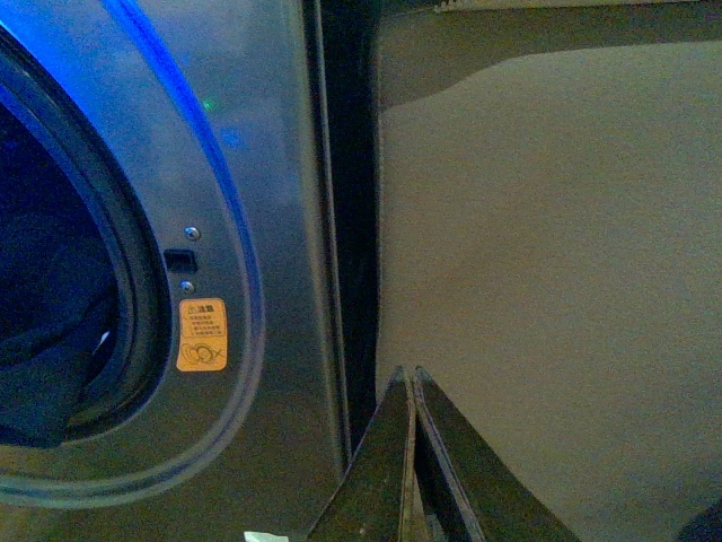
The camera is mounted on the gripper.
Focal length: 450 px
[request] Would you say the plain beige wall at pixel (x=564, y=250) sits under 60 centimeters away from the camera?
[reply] yes
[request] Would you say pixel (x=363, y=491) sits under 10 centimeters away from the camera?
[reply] yes
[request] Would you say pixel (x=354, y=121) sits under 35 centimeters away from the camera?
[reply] yes
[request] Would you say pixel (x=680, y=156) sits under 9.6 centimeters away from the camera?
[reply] no
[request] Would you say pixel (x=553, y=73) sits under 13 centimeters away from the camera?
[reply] no
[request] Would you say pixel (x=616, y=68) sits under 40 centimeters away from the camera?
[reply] yes
